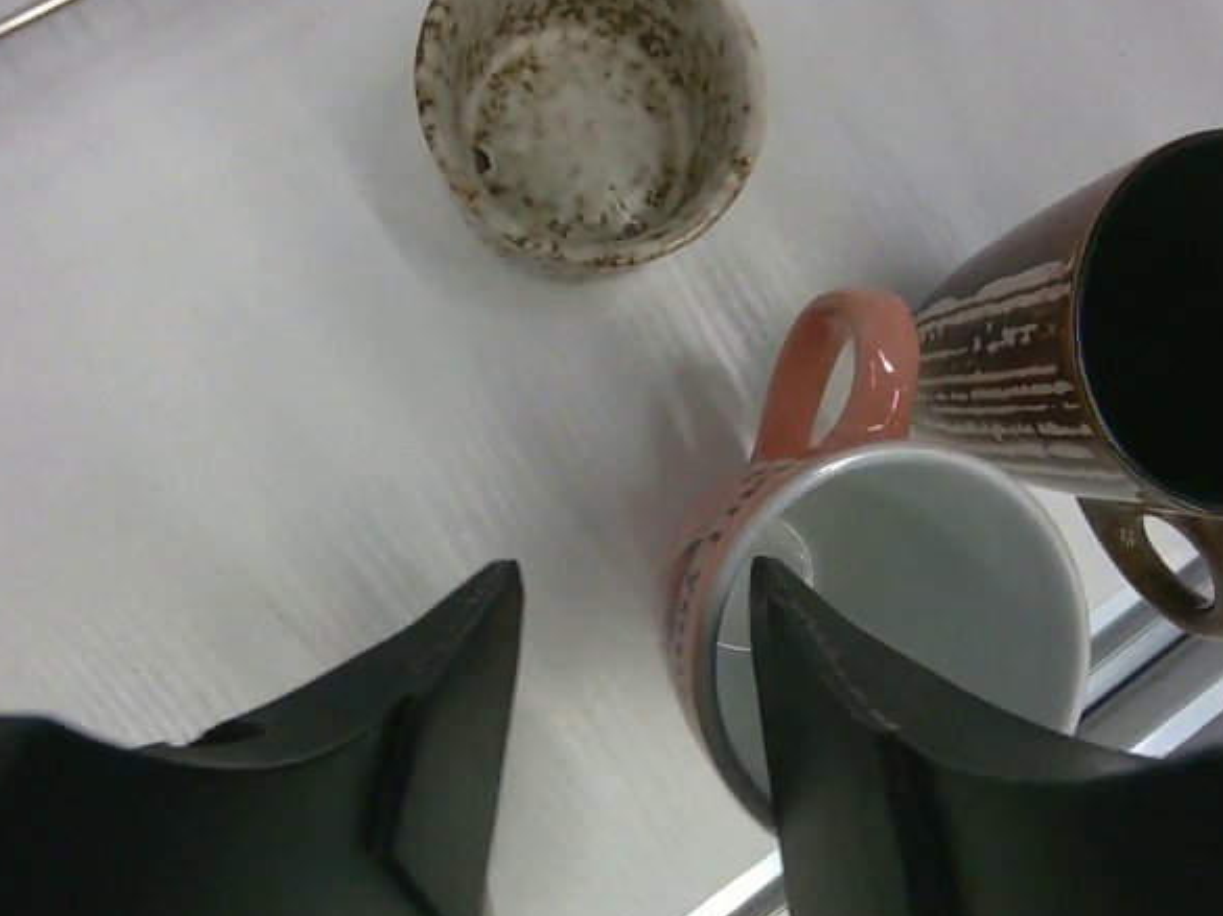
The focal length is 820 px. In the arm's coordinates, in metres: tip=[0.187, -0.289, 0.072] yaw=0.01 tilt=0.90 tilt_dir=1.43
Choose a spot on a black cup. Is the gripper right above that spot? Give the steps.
Black cup: pixel (1182, 318)
Going straight down, the gripper lands at: (590, 554)
Gap right in the picture ≈ 0.123 m
Gap up in the picture ≈ 0.054 m
Picture right, in the arm's axes = (cos(yaw), sin(yaw)) = (cos(0.01), sin(0.01)) = (1.000, 0.010)
Picture up, in the arm's axes = (-sin(yaw), cos(yaw)) = (-0.010, 1.000)
Move = gap right × picture right + gap up × picture up = 0.123 × (1.000, 0.010) + 0.054 × (-0.010, 1.000) = (0.122, 0.055) m
Goal = tip + move = (0.187, -0.289) + (0.122, 0.055) = (0.309, -0.234) m
Length of the move = √(0.122² + 0.055²) = 0.134 m
Lined up (within 0.02 m)? 0.134 ≥ 0.02, so no
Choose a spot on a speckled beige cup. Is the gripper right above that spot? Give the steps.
Speckled beige cup: pixel (590, 109)
Going straight down, the gripper lands at: (590, 554)
Gap right in the picture ≈ -0.002 m
Gap up in the picture ≈ 0.109 m
Picture right, in the arm's axes = (cos(yaw), sin(yaw)) = (cos(0.01), sin(0.01)) = (1.000, 0.010)
Picture up, in the arm's axes = (-sin(yaw), cos(yaw)) = (-0.010, 1.000)
Move = gap right × picture right + gap up × picture up = -0.002 × (1.000, 0.010) + 0.109 × (-0.010, 1.000) = (-0.003, 0.109) m
Goal = tip + move = (0.187, -0.289) + (-0.003, 0.109) = (0.184, -0.180) m
Length of the move = √((-0.003)² + 0.109²) = 0.109 m
Lined up (within 0.02 m)? 0.109 ≥ 0.02, so no
